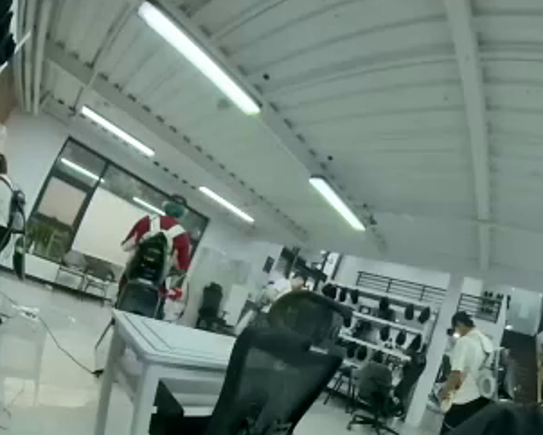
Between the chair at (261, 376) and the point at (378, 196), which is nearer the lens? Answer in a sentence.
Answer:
Of the point at (378, 196) and the chair at (261, 376), the one in front from the camera's view is the chair at (261, 376).
